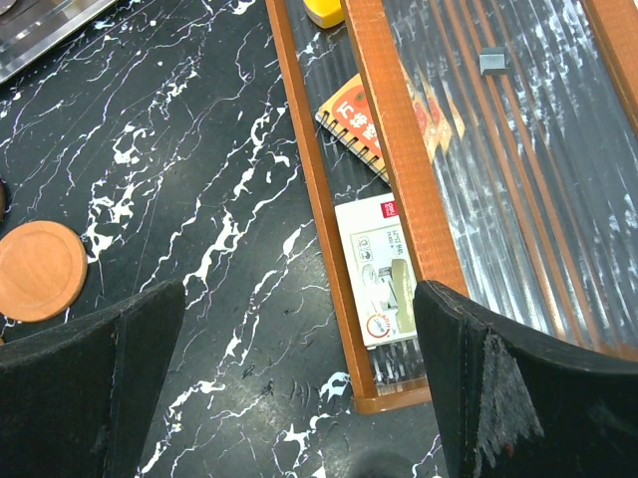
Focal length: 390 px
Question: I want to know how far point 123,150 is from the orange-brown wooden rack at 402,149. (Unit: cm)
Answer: It comes to 29.3 cm.

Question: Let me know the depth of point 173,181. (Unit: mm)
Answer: About 361 mm from the camera.

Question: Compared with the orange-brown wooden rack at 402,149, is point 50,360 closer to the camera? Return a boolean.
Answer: true

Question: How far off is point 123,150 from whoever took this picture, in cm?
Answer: About 37.0 cm.

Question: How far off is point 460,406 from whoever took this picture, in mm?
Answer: It's about 105 mm away.

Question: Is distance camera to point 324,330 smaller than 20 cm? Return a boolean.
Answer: false

